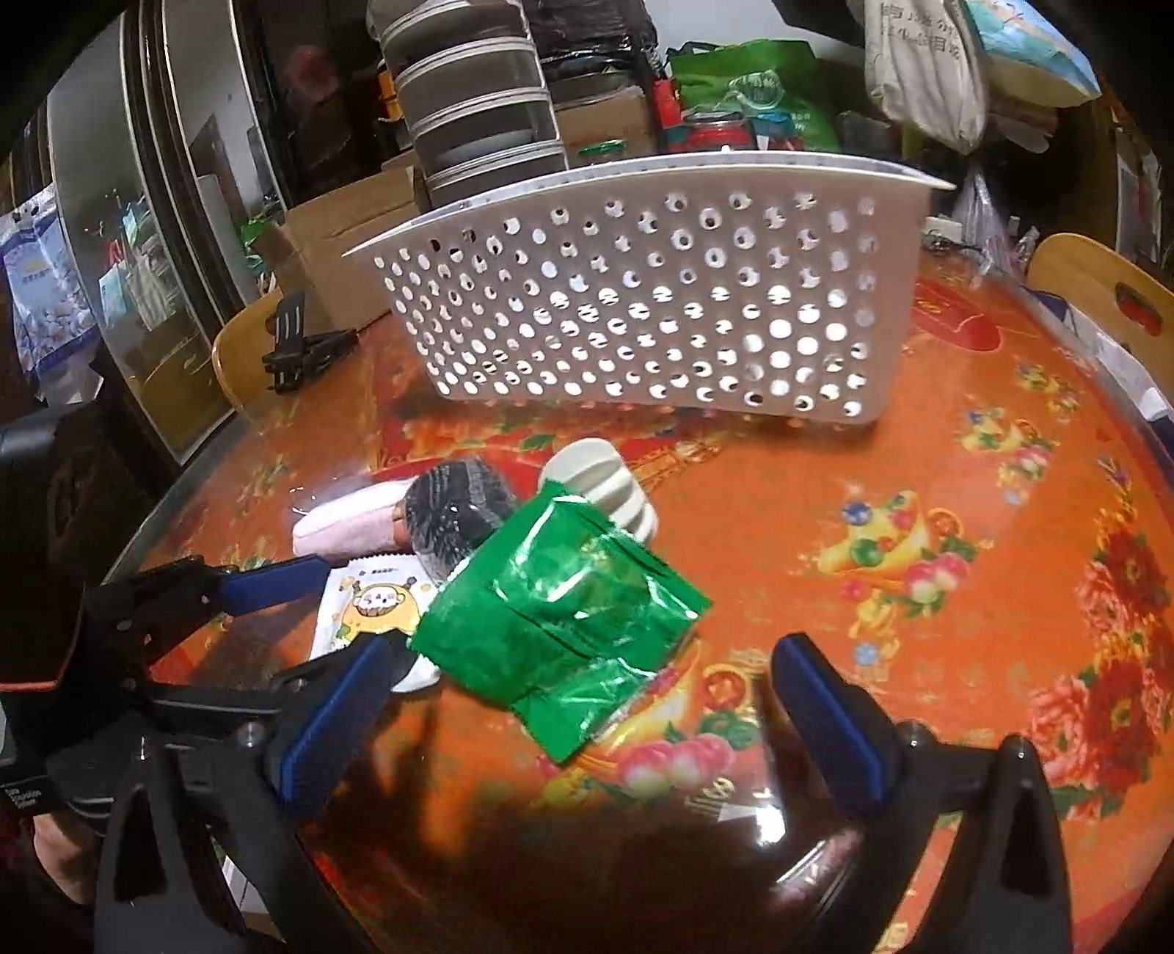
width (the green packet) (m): 0.065
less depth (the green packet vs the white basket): green packet
